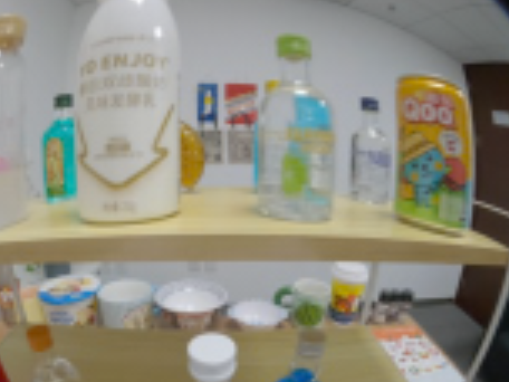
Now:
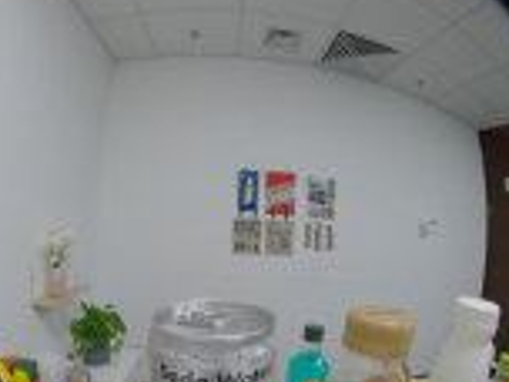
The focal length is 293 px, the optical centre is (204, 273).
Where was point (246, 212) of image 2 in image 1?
[205, 123]
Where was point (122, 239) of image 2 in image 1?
hidden
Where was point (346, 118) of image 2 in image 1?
[310, 35]
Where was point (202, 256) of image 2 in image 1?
hidden
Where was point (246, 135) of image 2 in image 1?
[204, 52]
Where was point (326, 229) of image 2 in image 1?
hidden
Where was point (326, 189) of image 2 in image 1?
hidden
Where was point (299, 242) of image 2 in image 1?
hidden
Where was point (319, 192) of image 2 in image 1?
hidden
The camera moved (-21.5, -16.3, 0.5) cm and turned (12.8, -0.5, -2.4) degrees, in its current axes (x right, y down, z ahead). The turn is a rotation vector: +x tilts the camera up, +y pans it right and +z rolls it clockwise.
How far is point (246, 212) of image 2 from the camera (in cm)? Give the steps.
In image 1: (205, 123)
Lens distortion: too large to triangulate
Depth ≈ 189.4 cm
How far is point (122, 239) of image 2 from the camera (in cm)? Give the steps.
In image 1: hidden, so can't triangulate
Depth ≈ 195.2 cm
